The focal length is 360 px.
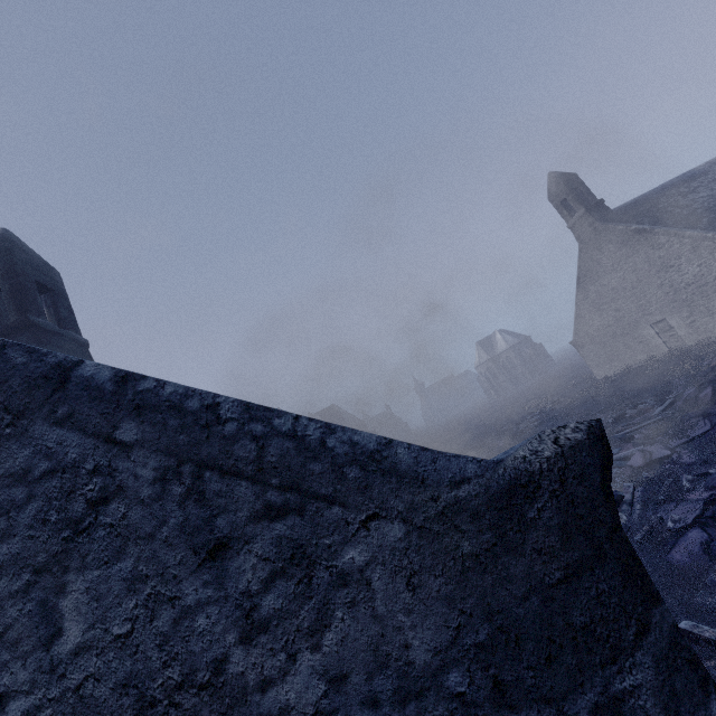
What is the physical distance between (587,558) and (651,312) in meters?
25.2

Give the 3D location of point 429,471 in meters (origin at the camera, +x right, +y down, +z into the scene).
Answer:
(0.30, 0.47, 1.50)

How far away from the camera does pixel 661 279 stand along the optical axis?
19.0 meters

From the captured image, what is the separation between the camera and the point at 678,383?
14.2 metres

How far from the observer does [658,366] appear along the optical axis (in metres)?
18.8

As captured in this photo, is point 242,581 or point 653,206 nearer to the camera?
point 242,581

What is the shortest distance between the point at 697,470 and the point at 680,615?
441 cm

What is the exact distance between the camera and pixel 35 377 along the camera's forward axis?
167 centimetres

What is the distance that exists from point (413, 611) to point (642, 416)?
1480 centimetres

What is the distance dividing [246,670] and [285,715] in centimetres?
20

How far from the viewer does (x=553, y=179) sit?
22.6 metres

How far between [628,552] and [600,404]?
20.3m

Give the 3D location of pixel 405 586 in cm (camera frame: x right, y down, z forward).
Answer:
(18, 86, 135)

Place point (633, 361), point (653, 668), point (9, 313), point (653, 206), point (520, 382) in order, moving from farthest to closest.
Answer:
point (520, 382) → point (633, 361) → point (653, 206) → point (9, 313) → point (653, 668)

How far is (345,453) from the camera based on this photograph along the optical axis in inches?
60.0

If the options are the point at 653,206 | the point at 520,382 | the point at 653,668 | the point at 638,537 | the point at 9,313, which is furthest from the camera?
the point at 520,382

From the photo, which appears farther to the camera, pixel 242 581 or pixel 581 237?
pixel 581 237

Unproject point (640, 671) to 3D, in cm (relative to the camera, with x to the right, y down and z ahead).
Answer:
(99, 110, 126)

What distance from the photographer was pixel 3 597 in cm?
141

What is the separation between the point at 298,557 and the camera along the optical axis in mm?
1394

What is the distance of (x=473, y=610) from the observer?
1322 mm

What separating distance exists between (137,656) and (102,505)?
576 mm

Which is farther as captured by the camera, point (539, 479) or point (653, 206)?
point (653, 206)
